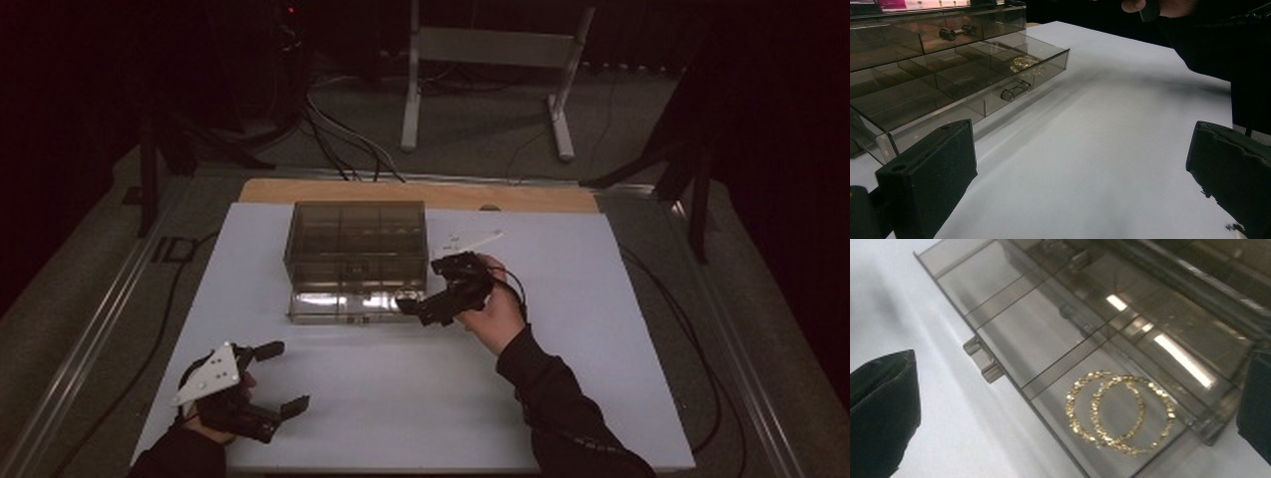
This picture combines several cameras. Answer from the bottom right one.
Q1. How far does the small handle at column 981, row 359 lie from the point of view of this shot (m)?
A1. Its depth is about 0.201 m.

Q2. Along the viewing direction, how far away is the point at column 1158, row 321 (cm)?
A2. Close to 16.2 cm.

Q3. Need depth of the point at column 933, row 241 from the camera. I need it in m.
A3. Close to 0.353 m.

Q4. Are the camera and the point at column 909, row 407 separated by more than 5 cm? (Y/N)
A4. Y.

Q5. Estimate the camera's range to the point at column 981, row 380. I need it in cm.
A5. Depth: 24.7 cm.

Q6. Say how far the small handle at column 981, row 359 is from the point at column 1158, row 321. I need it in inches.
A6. 4.2 in

